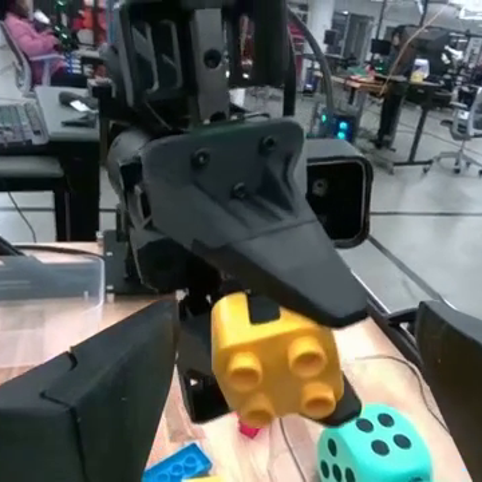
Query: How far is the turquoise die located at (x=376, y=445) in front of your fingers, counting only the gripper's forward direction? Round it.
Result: 21 centimeters
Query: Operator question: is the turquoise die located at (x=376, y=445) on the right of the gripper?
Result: yes
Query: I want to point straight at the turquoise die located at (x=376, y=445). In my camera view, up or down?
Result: down
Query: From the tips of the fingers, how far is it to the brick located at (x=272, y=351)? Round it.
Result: 1 centimeter
